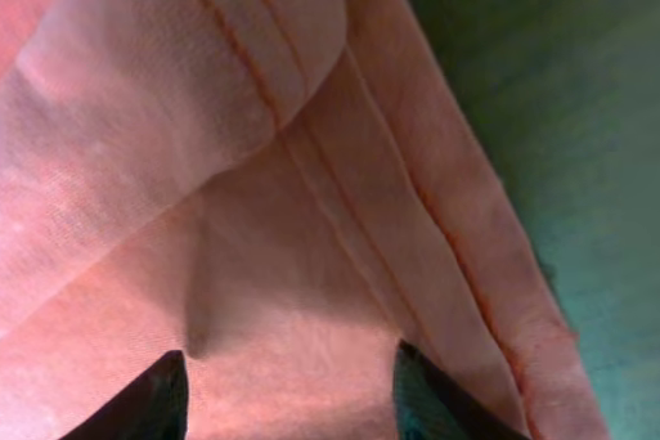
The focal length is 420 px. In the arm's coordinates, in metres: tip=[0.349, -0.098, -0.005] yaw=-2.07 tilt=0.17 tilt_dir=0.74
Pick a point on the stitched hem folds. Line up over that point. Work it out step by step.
Stitched hem folds: at (305, 169)
Going straight down, the gripper lands at: (290, 371)
Offset right in the image ≈ 0.003 m
Offset up in the image ≈ 0.048 m
Image right, in the arm's axes = (cos(yaw), sin(yaw)) = (cos(-2.07), sin(-2.07)) = (-0.479, -0.878)
Image up, in the arm's axes = (-sin(yaw), cos(yaw)) = (0.878, -0.479)
Move = offset right · image right + offset up · image up = 0.003 · (-0.479, -0.878) + 0.048 · (0.878, -0.479) = (0.041, -0.026) m
Target = tip + move = (0.349, -0.098) + (0.041, -0.026) = (0.390, -0.124) m
Distance to move = √(0.041² + (-0.026)²) = 0.049 m
Lined up already (within 0.02 m)? 0.049 ≥ 0.02, so no
